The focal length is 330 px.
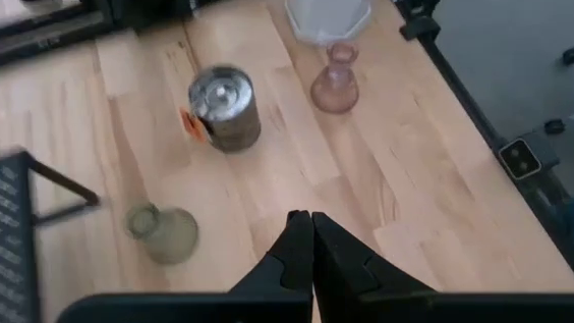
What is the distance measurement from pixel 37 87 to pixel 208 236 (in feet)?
1.222

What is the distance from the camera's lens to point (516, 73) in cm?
151.8

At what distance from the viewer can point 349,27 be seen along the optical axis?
48.8cm

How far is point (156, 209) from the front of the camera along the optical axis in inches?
12.87

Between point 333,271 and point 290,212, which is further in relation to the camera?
point 290,212

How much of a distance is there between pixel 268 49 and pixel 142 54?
0.200m

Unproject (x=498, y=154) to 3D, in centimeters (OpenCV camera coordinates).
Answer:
(27.5, -0.9, 43.0)

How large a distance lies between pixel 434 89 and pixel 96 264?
513 mm

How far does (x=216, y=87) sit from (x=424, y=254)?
316 millimetres

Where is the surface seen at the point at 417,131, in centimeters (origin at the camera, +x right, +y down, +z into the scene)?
(18.0, -4.0, 45.6)

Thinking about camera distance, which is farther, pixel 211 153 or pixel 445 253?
pixel 211 153

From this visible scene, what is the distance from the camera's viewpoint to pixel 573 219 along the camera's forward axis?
400 millimetres

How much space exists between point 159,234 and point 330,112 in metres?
0.276

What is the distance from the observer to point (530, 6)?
5.477 ft

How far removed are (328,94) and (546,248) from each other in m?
0.328

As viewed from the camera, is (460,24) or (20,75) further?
(460,24)

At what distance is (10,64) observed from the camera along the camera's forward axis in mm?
525

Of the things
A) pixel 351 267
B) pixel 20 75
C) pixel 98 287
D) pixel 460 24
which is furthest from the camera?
pixel 460 24

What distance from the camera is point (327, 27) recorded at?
48.1 cm

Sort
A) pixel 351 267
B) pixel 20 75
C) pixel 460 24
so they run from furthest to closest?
pixel 460 24 → pixel 20 75 → pixel 351 267

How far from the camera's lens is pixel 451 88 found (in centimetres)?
48.2

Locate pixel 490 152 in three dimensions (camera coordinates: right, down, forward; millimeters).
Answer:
(271, -12, 441)

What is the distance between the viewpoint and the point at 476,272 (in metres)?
0.383
